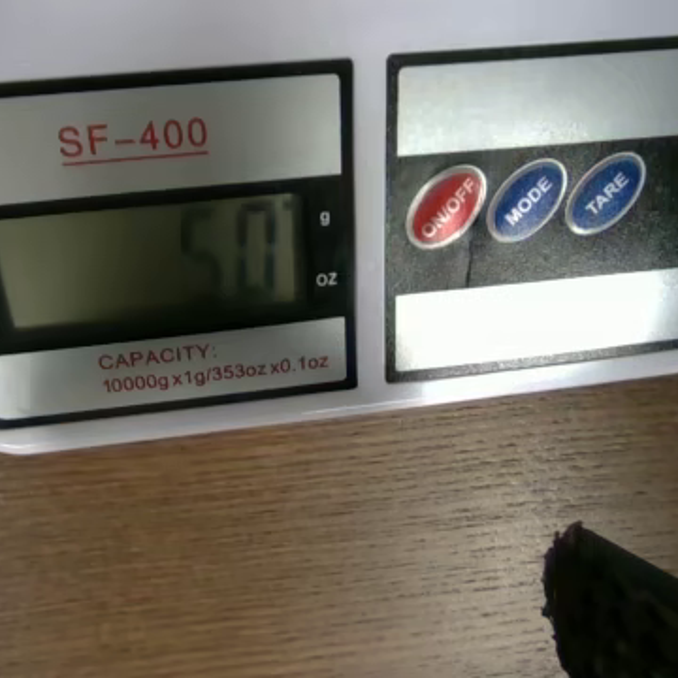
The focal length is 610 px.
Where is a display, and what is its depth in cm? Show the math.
Location: (198, 257)
Edges: (0, 276), (299, 248)
Span in pixels = √((299 − 0)² + (276 − 248)²) = 300 px
Actual span ≈ 4.9 cm
Distance from the camera = focal length × actual span ÷ span in pixels = 610 × 4.9 ÷ 300 = 10.0 cm
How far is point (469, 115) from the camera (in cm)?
9.9
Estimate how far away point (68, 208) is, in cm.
9.5
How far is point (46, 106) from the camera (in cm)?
9.0
